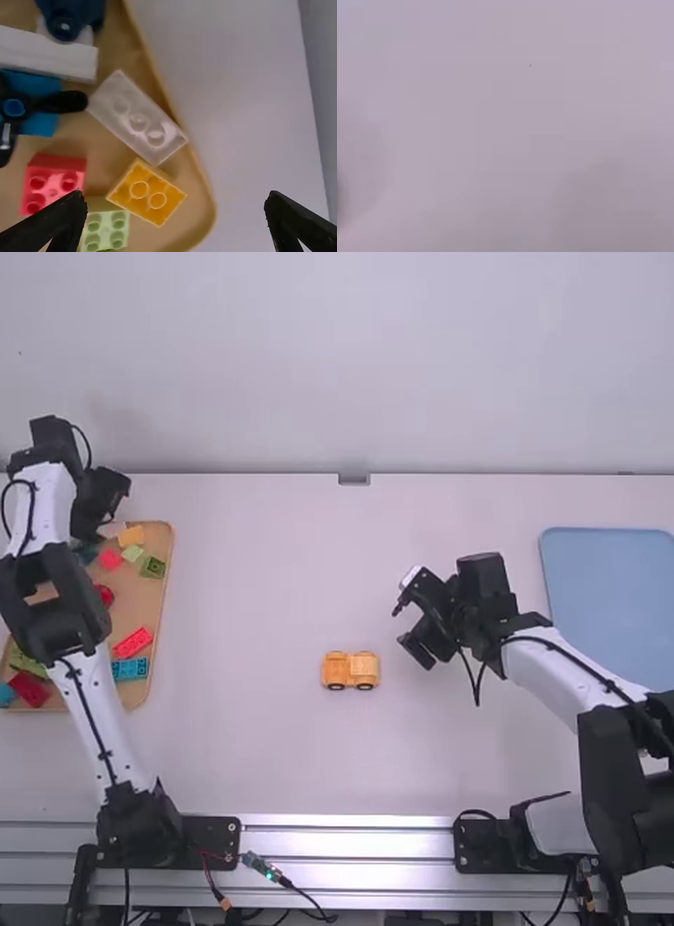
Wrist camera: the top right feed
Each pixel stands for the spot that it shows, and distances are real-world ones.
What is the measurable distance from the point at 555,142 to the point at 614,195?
3.4cm

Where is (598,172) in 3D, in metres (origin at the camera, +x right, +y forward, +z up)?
(0.040, 0.190, -0.020)

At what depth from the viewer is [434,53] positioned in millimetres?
200

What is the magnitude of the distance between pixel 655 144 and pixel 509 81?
7.0 centimetres

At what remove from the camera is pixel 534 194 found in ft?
0.61

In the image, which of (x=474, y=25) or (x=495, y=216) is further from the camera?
(x=474, y=25)

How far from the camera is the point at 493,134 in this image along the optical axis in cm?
19.2

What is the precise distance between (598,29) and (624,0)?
0.79 inches

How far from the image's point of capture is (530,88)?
19.8 centimetres

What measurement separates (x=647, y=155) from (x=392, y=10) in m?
0.13

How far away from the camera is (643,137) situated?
0.638 feet

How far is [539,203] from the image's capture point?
18.5cm

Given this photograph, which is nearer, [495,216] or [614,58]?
[495,216]

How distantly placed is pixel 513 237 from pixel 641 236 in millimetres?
54

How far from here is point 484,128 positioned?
192 millimetres

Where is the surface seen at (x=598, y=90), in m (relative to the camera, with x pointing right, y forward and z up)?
(0.042, 0.199, 0.016)

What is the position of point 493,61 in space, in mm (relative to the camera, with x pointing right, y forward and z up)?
(-5, 200, 29)

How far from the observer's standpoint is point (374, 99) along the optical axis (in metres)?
0.19

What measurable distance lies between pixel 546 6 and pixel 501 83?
44mm

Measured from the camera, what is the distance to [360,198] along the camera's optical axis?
0.600ft
